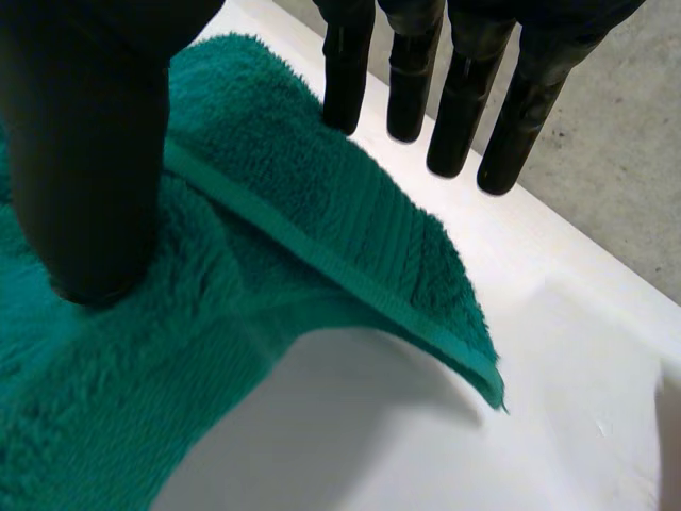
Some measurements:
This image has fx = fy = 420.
depth to the surface at (x=554, y=163) ... 53.0 cm
camera range to the surface at (x=536, y=374) ... 22.2 cm
closer: the surface at (x=580, y=462) or the surface at (x=377, y=429) ... The surface at (x=377, y=429)
